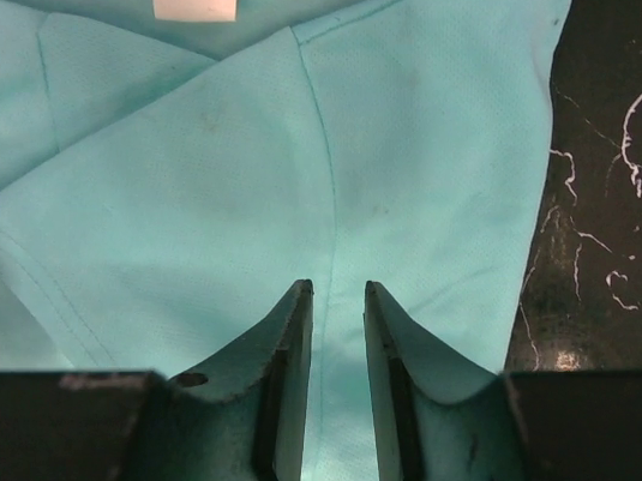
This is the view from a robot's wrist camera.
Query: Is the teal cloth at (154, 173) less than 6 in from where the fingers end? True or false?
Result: true
